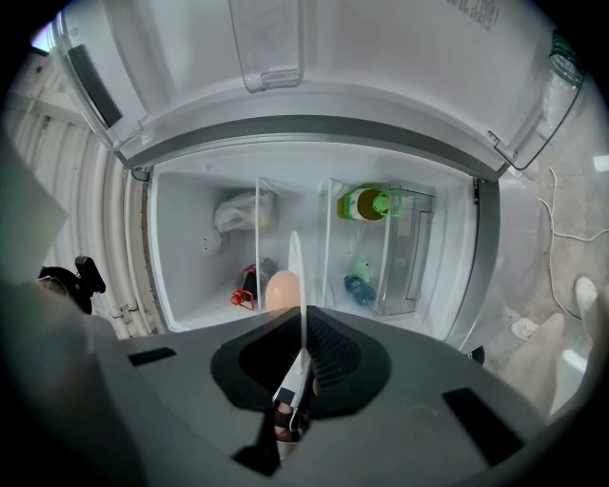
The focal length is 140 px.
please estimate depth for the surface at <209, 185>
Answer:
42.5 cm
Quick one: depth of the surface at <270, 270>?
Answer:
62.1 cm
Please tell me whether the surface at <239, 122> or the surface at <291, 170> is farther from the camera.
Answer:
The surface at <291, 170>
How much distance lies between the surface at <291, 170> and the surface at <326, 323>, point to point?
Answer:
34.1 cm
From the camera's point of view, how much farther is the surface at <287, 161> than the surface at <414, 127>?
Answer:
14.9 cm
depth of the surface at <326, 323>
Answer:
7.6 cm
